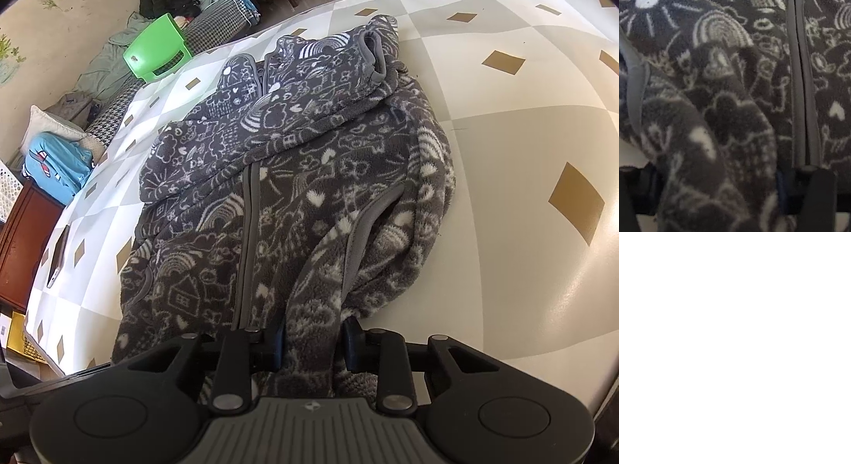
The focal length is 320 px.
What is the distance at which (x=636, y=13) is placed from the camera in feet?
0.541

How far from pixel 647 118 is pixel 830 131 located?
0.109 meters

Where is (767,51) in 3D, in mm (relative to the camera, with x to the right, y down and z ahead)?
(20, -39, 187)

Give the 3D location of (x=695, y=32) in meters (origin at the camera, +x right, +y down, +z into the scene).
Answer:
(-0.020, -0.042, 0.155)

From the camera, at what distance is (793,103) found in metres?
0.178

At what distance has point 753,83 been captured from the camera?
0.173m

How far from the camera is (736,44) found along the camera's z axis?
164 millimetres

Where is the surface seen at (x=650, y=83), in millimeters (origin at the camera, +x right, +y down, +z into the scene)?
(-34, -13, 126)

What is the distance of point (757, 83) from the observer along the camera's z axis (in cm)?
17.5

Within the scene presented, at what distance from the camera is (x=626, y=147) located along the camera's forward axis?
0.160 metres

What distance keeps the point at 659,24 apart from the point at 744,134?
7.7 cm

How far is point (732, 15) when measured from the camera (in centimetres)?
20.1

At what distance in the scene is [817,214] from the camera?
0.248 feet

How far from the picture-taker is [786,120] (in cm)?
17.4

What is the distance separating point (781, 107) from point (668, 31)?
0.074 meters
